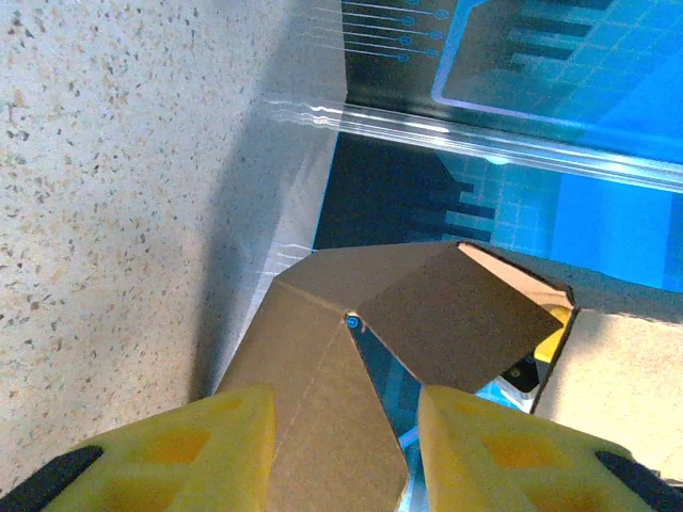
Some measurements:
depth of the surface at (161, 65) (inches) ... 6.7
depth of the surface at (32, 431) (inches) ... 5.5
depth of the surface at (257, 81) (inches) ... 11.2
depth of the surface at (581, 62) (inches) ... 20.9
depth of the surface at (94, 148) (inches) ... 5.6
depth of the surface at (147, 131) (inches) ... 6.7
